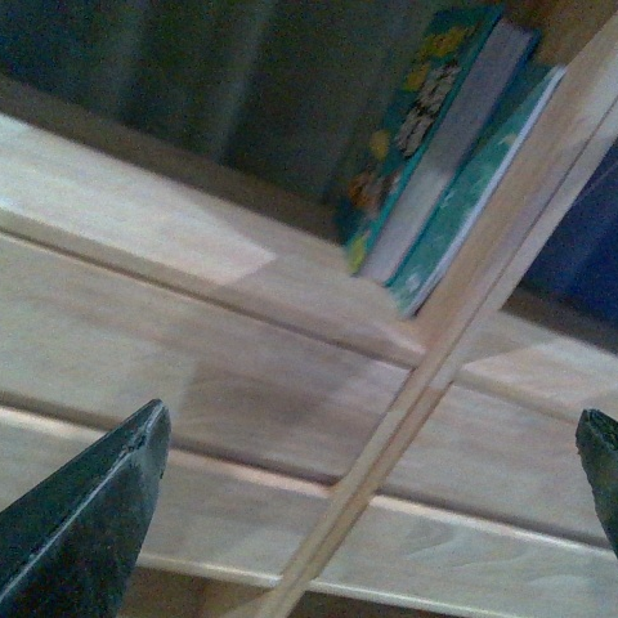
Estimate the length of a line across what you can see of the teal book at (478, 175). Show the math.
Physical span ≈ 22.1 cm
Opposite edges: (399, 307), (544, 67)
Span in the image = √((544 − 399)² + (307 − 67)²) = 280 px
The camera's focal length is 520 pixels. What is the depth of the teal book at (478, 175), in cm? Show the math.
Depth = focal length × physical span ÷ span in the image = 520 × 22.1 ÷ 280 = 41.0 cm
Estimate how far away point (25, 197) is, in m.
0.35
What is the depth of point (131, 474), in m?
0.08
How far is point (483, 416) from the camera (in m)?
0.46
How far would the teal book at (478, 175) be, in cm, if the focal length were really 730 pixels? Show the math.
Depth = focal length × physical span ÷ span in the image = 730 × 22.1 ÷ 280 = 57.6 cm
